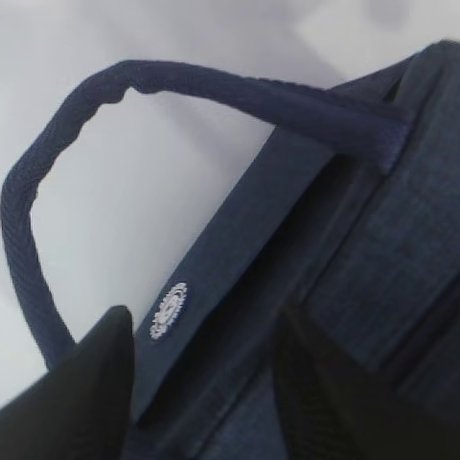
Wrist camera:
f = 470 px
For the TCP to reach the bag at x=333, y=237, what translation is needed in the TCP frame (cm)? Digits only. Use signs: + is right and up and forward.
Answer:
[3, 2, 2]
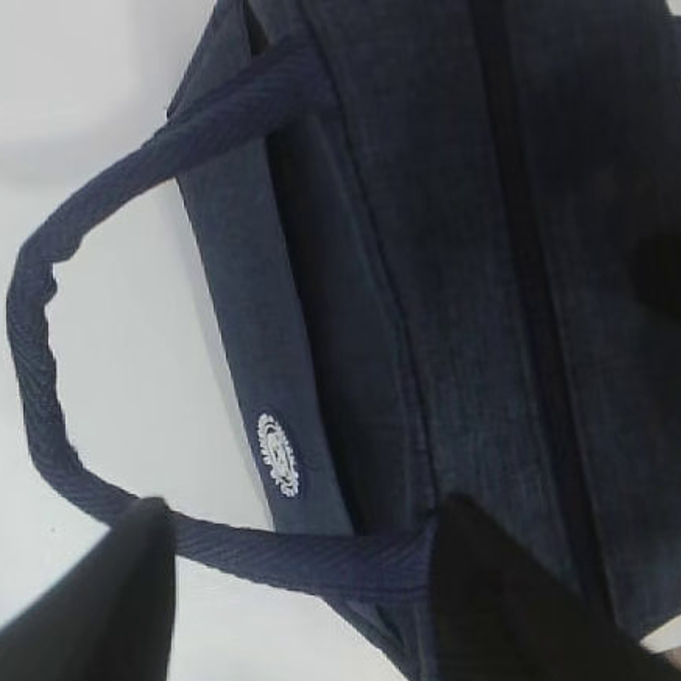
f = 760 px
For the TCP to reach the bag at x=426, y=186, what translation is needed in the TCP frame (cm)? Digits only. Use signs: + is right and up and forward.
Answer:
[3, 5, 7]
